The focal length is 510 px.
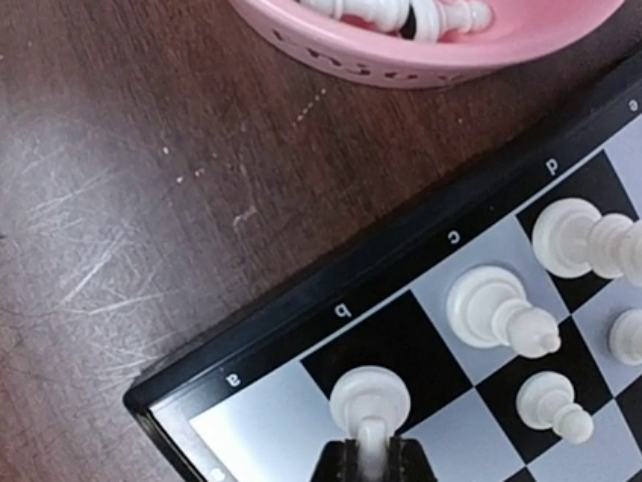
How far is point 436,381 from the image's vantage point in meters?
0.123

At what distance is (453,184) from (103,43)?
0.337 ft

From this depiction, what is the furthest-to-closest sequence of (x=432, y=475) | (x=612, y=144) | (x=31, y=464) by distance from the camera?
(x=31, y=464) > (x=612, y=144) > (x=432, y=475)

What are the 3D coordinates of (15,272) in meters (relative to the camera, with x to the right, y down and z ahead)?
(-0.090, 0.011, 0.134)

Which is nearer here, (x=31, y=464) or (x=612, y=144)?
(x=612, y=144)

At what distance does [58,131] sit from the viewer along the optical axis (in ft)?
0.429

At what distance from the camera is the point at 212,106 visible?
0.431ft

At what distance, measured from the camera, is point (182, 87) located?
131mm

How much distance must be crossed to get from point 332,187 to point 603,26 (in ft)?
0.321

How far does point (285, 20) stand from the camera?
92mm

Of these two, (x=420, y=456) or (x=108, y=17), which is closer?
(x=420, y=456)

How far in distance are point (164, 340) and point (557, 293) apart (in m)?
0.106

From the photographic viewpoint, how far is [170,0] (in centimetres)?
12.8

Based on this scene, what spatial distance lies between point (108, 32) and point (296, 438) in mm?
120

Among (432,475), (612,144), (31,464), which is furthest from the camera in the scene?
(31,464)

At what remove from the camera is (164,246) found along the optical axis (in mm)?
135

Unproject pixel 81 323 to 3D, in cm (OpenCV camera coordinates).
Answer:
(-6.9, 2.5, 13.6)

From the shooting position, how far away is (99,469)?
0.140 m

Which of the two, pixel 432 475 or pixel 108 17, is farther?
pixel 108 17

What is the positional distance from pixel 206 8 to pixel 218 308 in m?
0.082

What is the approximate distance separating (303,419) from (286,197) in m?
0.057

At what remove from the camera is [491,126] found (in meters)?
0.134

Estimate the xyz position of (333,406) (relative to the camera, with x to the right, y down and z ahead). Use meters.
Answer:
(0.002, 0.037, 0.111)
